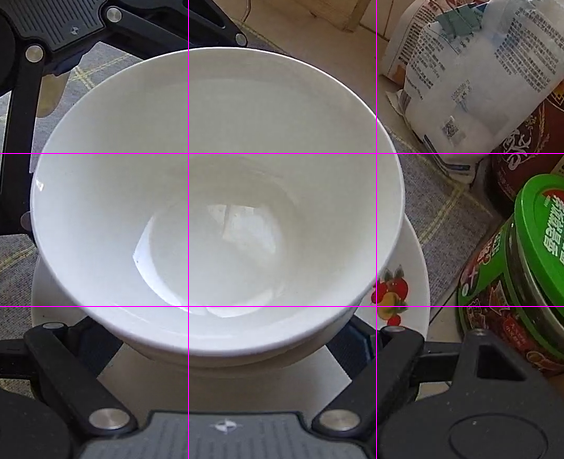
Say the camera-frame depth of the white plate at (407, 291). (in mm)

The white plate at (407, 291) sits about 174 millimetres away.

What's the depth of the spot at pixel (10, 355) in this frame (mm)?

Its depth is about 76 millimetres.

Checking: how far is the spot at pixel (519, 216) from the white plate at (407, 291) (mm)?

About 68 millimetres.

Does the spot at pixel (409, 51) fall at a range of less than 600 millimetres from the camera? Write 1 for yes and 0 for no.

1

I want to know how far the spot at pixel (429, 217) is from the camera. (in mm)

251 millimetres from the camera.

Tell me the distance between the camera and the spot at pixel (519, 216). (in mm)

Estimated at 165 millimetres.

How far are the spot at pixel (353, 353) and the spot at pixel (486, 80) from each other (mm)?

It's about 206 millimetres.

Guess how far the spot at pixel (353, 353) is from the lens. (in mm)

Looks like 110 millimetres.

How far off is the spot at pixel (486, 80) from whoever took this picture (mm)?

It's about 219 millimetres away.

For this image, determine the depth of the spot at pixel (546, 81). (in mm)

I'd say 178 millimetres.

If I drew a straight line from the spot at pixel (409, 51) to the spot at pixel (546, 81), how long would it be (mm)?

Around 147 millimetres, point to point.

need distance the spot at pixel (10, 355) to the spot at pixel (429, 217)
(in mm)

approx 245 millimetres

